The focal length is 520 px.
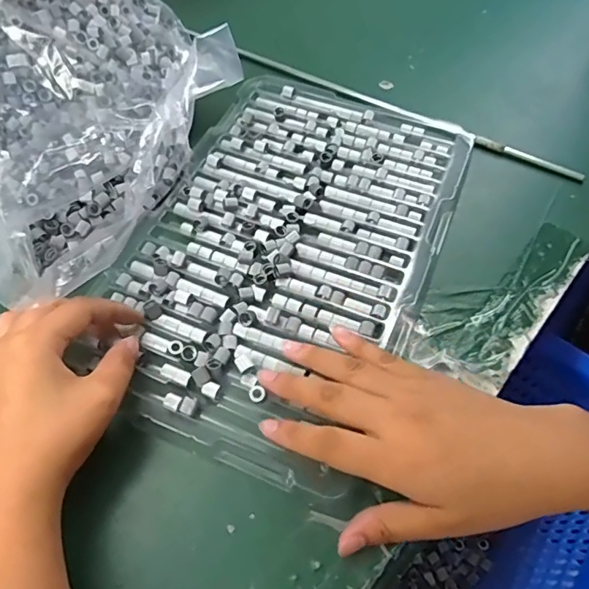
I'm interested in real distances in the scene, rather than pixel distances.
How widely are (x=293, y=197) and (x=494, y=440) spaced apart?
220 millimetres

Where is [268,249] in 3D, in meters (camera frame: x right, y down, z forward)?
(-0.018, -0.031, 0.351)

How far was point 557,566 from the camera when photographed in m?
0.36

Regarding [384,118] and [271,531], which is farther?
[384,118]

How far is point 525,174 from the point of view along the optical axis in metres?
0.41

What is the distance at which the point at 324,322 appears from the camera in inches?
12.61

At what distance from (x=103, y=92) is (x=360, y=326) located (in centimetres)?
26.4

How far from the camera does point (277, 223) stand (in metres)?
0.36

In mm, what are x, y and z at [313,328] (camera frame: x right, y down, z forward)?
(11, 21, 319)

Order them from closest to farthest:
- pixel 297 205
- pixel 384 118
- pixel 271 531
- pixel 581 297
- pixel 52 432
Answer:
pixel 52 432, pixel 271 531, pixel 297 205, pixel 384 118, pixel 581 297

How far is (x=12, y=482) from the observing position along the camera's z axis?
8.60 inches

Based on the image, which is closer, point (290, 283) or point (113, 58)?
point (290, 283)

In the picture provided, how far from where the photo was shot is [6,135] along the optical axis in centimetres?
37.4

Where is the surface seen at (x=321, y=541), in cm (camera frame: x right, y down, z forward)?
(1.3, 12.5, 26.2)

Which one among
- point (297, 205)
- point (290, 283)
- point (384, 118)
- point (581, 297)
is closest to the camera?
point (290, 283)

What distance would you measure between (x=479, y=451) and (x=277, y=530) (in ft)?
0.36

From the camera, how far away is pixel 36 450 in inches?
8.90

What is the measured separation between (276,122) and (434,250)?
0.17 meters

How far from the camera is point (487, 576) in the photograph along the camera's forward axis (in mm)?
411

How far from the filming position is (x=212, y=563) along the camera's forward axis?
0.842ft

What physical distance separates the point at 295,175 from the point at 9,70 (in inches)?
9.03

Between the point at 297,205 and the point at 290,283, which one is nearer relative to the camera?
the point at 290,283

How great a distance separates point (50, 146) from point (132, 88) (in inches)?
2.98
